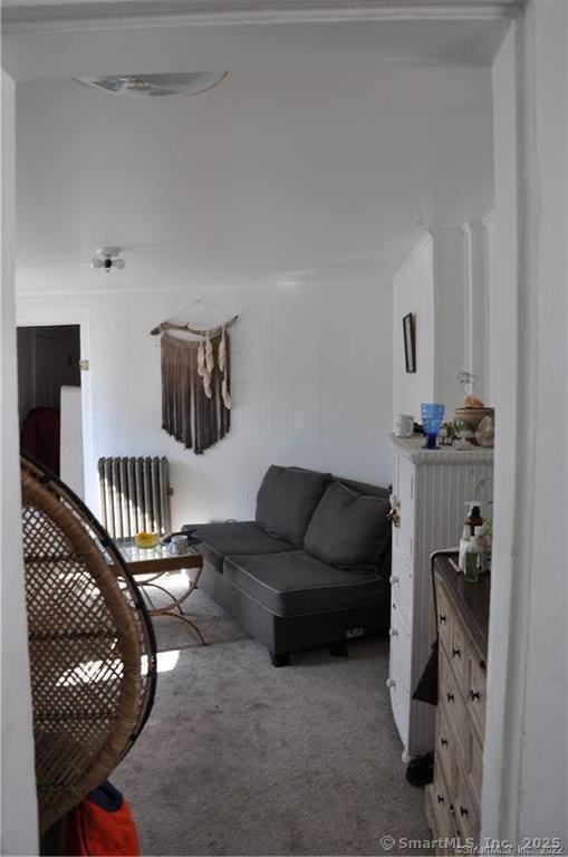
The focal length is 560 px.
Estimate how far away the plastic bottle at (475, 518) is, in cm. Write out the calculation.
Opposite edges: (478, 501), (471, 536)
Physical size ~ 10.9 cm
Size in pixels = sqrt((478 - 471)**2 + (536 - 501)**2) = 36 px
Distance from the camera = focal length * physical size / size in pixels = 560 * 10.9 / 36 = 169.6 cm
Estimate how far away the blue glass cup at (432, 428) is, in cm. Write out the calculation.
Opposite edges: (432, 403), (432, 449)
Physical size ~ 17.8 cm
Size in pixels = 449 - 403 = 46 px
Distance from the camera = focal length * physical size / size in pixels = 560 * 17.8 / 46 = 216.7 cm
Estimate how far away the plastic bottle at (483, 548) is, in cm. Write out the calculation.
Opposite edges: (482, 524), (488, 571)
Physical size ~ 13.8 cm
Size in pixels = sqrt((488 - 482)**2 + (571 - 524)**2) = 47 px
Distance from the camera = focal length * physical size / size in pixels = 560 * 13.8 / 47 = 164.4 cm
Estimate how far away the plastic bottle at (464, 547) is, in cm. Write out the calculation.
Opposite edges: (467, 523), (459, 571)
Physical size ~ 14.4 cm
Size in pixels = sqrt((467 - 459)**2 + (571 - 523)**2) = 49 px
Distance from the camera = focal length * physical size / size in pixels = 560 * 14.4 / 49 = 164.6 cm
